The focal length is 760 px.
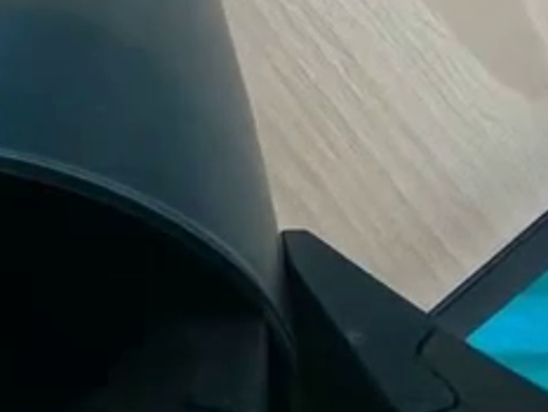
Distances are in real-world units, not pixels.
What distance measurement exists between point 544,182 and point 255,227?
0.197 meters

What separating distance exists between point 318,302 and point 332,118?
0.181 metres

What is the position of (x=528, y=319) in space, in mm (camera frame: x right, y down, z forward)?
(123, 54, 391)

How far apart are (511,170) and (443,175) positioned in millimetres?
23

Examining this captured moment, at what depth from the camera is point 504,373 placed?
0.233 ft

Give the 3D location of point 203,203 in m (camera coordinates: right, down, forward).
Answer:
(-0.008, 0.000, 0.081)

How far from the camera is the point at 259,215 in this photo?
9.5 centimetres

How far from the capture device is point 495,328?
0.391 m

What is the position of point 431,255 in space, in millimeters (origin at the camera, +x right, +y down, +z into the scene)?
(52, 16, 265)

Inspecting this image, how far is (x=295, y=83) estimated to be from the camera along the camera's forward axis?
26.1 cm

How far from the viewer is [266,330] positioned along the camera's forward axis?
0.256ft

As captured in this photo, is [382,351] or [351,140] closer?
[382,351]

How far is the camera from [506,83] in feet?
0.859

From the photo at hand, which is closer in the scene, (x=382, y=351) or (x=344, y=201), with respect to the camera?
(x=382, y=351)

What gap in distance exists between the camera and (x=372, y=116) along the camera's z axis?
26.2 cm

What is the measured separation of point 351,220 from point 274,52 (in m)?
0.063

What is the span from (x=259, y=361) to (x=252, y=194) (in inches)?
1.13

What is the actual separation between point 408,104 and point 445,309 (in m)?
0.068

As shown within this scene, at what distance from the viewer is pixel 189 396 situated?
63 millimetres

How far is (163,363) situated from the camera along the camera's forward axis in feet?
0.224
